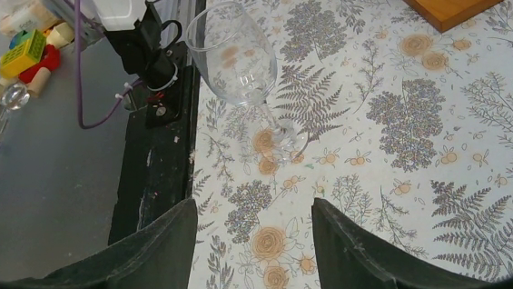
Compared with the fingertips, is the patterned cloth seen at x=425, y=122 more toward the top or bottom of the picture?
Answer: The patterned cloth seen at x=425, y=122 is nearer the top of the picture than the fingertips.
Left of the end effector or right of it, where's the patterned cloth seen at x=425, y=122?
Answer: I'm going with right.
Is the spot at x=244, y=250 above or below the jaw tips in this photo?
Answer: In the photo, the spot at x=244, y=250 is below the jaw tips.
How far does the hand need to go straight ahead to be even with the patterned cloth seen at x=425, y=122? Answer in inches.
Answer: About 8.7 inches, forward only.
